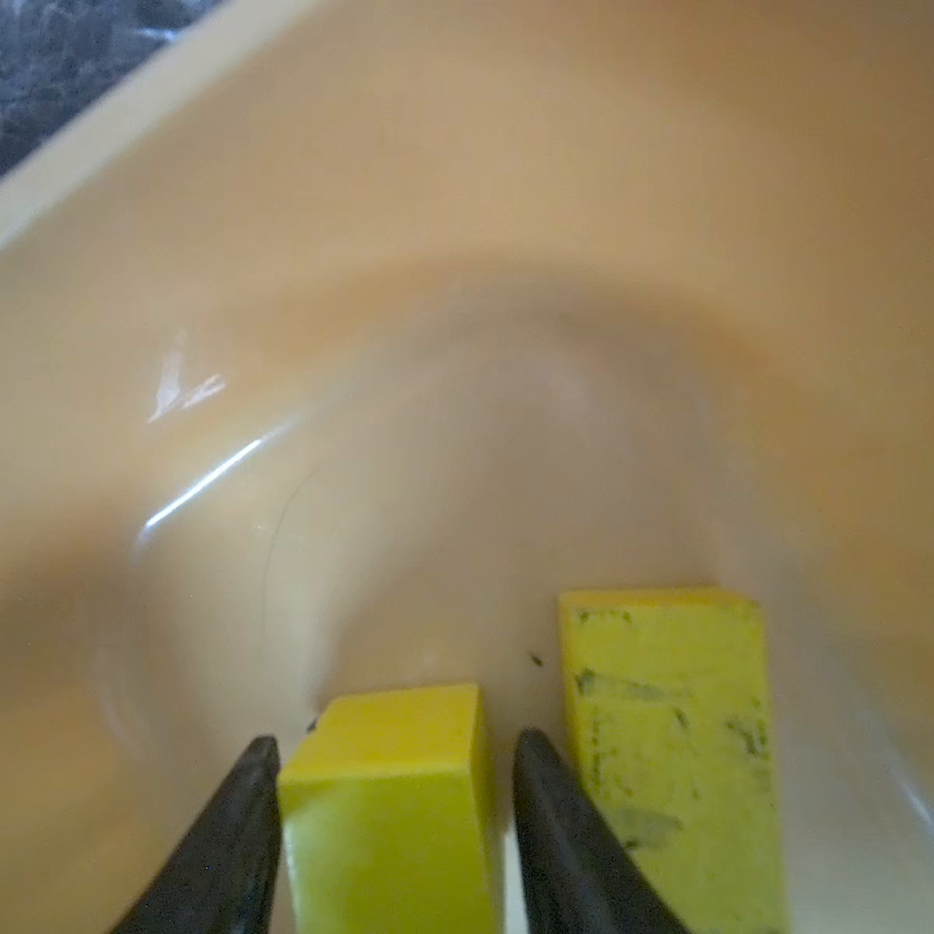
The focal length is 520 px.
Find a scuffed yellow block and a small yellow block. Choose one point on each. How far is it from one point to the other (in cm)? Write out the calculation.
Scuffed yellow block: pixel (669, 727), depth ≈ 8.4 cm
Small yellow block: pixel (386, 808), depth ≈ 7.6 cm
Difference across the image ≈ 4.6 cm
Depth difference = 8.4 - 7.6 = 0.8 cm
Distance = √(difference across the image² + depth difference²) = √(4.6² + 0.8²) = 4.7 cm
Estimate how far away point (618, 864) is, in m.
0.065
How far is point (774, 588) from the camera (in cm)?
9.2
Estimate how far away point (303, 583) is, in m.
0.111
